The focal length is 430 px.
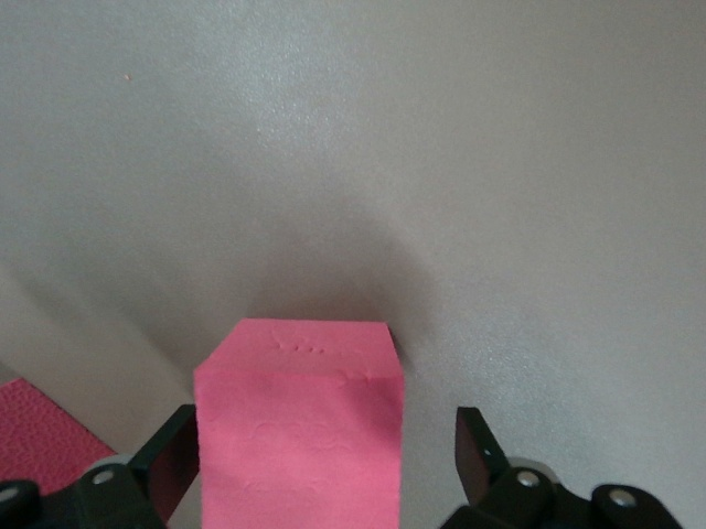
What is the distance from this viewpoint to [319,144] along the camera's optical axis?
0.567ft

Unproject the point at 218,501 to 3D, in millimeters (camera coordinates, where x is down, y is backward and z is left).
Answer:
(71, -129, 42)

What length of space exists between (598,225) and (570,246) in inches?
0.56

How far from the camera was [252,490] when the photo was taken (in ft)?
0.422

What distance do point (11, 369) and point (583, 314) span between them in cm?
25.1

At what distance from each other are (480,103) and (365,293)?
91 millimetres

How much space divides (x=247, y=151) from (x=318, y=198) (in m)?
0.034

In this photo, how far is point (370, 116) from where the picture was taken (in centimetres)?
17.1

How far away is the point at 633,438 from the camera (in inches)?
7.68

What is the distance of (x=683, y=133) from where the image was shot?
6.86 inches

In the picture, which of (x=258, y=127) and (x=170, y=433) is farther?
(x=258, y=127)

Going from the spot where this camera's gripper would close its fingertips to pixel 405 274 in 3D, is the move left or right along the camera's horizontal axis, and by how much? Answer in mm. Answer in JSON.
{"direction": "right", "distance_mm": 31}

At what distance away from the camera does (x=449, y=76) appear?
169mm

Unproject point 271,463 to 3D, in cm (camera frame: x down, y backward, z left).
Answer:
(5.8, -12.7, 2.5)

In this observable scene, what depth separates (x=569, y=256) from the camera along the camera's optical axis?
0.595 ft

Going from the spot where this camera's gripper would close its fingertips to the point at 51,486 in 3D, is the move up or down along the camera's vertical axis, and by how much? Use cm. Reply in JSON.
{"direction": "down", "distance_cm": 2.0}

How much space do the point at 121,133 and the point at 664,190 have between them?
0.225 meters

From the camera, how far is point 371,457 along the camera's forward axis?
127 millimetres

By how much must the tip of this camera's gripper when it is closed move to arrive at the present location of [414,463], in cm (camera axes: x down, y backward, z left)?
(2.7, -3.1, -3.7)

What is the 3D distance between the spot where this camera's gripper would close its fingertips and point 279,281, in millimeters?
63

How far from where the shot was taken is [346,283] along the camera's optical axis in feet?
0.596

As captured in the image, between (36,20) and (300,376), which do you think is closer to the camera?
(300,376)

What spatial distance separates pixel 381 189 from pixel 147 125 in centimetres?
9.8

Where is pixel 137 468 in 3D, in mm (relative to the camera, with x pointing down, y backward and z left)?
(54, -114, 59)
